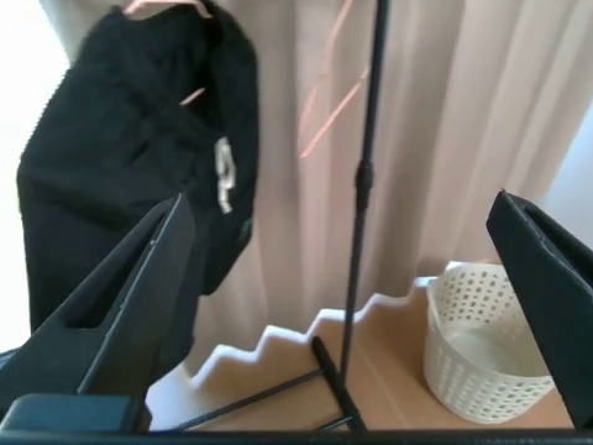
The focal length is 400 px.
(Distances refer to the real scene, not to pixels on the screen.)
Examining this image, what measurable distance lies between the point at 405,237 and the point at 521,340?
1.642 feet

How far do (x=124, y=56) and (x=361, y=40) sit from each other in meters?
0.566

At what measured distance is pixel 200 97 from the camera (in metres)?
0.608

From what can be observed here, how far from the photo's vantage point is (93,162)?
0.407 metres

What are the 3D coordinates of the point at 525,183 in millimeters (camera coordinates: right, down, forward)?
(811, -138, 1397)

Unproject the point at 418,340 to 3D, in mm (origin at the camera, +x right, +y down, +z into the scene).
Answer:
(430, 419, 1415)

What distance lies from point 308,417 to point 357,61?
40.18 inches

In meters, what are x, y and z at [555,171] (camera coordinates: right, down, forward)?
(0.911, -0.181, 1.382)

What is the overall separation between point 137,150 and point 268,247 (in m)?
0.730

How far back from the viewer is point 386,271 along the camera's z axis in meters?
1.446

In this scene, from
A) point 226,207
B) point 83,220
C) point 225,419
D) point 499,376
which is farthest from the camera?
point 225,419

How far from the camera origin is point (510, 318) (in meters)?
1.296

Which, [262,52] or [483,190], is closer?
[262,52]

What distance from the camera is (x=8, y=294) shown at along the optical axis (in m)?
1.088

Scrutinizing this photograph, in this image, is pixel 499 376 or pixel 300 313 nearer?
pixel 499 376

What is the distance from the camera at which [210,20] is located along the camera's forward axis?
0.604m

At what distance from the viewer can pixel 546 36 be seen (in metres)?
0.993

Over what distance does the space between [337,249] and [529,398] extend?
0.664 m

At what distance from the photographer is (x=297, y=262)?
47.01 inches

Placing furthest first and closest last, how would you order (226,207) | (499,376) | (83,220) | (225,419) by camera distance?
(225,419) > (499,376) > (226,207) > (83,220)

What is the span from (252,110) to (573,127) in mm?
1122

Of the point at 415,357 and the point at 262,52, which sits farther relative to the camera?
the point at 415,357

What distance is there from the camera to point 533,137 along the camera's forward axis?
1.247 meters
